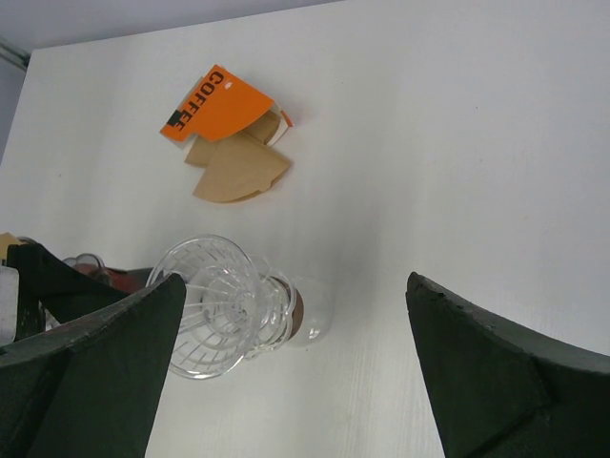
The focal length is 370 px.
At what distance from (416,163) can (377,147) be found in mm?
53

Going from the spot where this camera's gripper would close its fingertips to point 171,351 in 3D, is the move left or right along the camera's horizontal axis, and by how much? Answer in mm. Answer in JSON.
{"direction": "left", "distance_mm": 44}

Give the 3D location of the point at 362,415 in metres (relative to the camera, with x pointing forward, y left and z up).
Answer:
(0.416, -0.065, -0.206)

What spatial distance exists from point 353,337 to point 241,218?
0.720 ft

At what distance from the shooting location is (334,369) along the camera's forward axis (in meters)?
0.44

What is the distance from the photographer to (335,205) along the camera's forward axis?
0.48 metres

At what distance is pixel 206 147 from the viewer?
1.827ft

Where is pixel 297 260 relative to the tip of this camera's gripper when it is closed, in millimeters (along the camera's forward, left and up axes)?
(332, 5, -16)

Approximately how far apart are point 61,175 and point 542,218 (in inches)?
29.67

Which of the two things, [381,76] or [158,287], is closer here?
[158,287]

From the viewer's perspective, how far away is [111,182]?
2.047 feet

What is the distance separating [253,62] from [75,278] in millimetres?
432

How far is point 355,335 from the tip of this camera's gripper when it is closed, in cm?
31.2

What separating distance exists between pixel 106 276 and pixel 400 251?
33.4cm

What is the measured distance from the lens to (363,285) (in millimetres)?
446

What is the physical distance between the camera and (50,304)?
0.866 ft

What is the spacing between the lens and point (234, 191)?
20.52 inches

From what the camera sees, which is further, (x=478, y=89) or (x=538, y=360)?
(x=478, y=89)

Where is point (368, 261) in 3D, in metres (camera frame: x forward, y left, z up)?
(0.450, -0.076, -0.036)

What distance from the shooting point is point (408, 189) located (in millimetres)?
452

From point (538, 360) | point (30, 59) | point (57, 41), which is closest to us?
point (538, 360)

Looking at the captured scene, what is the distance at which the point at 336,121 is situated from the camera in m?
0.50

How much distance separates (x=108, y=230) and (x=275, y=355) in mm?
352

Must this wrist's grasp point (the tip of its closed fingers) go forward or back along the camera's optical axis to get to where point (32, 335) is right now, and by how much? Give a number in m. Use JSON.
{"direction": "forward", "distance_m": 0.092}

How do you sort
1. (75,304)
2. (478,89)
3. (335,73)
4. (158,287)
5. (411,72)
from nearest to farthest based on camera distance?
(158,287), (75,304), (478,89), (411,72), (335,73)

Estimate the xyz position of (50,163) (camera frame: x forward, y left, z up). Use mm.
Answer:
(687, 472, 127)
